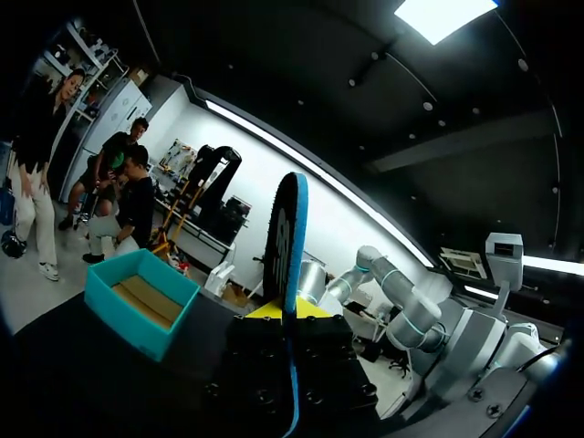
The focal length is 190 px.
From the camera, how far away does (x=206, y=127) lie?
9.667 feet

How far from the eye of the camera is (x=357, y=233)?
359.4 centimetres

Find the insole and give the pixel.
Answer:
[290, 237]

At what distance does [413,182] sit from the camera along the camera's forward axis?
291.9 cm

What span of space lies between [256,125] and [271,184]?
3.381 ft

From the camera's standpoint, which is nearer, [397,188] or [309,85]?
[309,85]

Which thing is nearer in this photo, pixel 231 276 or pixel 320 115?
pixel 320 115

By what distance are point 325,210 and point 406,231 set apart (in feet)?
6.001

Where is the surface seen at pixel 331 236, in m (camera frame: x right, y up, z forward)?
(0.753, -0.240, 3.470)

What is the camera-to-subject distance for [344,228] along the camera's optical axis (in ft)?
11.573

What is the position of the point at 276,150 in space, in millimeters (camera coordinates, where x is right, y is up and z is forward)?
(-256, 1303, 3237)

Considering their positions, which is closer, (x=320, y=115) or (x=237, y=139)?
(x=320, y=115)

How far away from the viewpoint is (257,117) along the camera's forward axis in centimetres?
273.5

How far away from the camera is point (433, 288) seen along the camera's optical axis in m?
3.966

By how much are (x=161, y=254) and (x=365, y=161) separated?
3.365 meters

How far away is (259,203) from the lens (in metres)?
3.162

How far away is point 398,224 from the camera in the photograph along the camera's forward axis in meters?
3.266

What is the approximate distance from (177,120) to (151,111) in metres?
0.719
